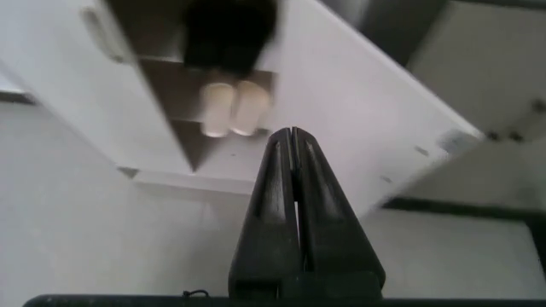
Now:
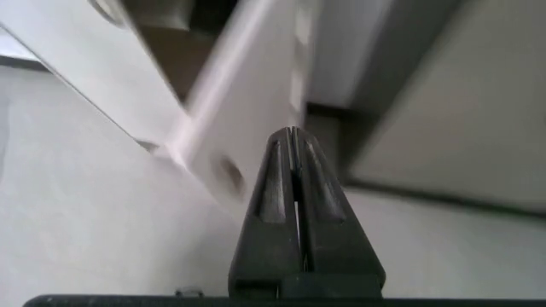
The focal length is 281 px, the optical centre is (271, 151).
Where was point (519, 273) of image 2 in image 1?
[481, 248]
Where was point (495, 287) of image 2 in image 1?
[463, 264]
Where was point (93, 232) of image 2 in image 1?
[78, 266]
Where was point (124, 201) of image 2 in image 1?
[109, 231]
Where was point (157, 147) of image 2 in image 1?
[138, 173]
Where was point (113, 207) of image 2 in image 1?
[98, 238]
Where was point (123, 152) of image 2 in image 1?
[103, 182]
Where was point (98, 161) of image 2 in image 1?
[77, 194]
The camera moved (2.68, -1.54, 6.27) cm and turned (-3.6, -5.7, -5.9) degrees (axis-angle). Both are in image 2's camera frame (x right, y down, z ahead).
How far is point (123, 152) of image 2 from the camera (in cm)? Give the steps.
Same point in image 1: (103, 182)
Lens distortion: small
Corrected for the turn = (103, 182) rotated by (3.6, 5.7, 5.9) degrees = (138, 148)
Parallax in x = 138 - 123 = 15 px
Pixels from centre = 138 - 271 = -133 px
Depth = (focal length * move right - pixels from centre * move ahead) / parallax = (281 * 2.68 - (-133) * 6.27) / 15 = (753.08 - (-833.91)) / 15 = 1586.99 / 15 = 105.8 cm
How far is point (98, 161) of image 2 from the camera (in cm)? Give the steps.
Same point in image 1: (77, 194)
Lens distortion: small
Corrected for the turn = (77, 194) rotated by (3.6, 5.7, 5.9) degrees = (114, 157)
Parallax in x = 114 - 98 = 16 px
Pixels from centre = 114 - 271 = -157 px
Depth = (focal length * move right - pixels from centre * move ahead) / parallax = (281 * 2.68 - (-157) * 6.27) / 16 = (753.08 - (-984.39)) / 16 = 1737.47 / 16 = 108.6 cm
